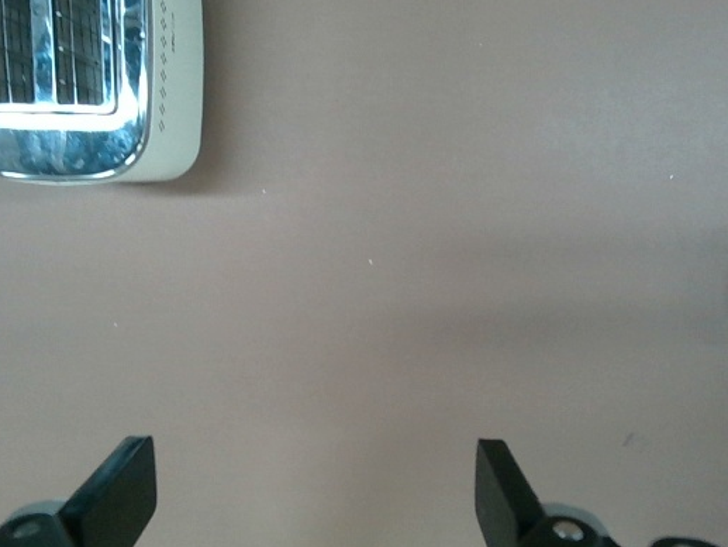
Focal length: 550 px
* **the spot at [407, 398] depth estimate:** 636 mm
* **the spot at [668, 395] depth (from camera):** 645 mm
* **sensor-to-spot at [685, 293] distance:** 627 mm
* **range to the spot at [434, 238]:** 607 mm
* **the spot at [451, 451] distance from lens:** 648 mm
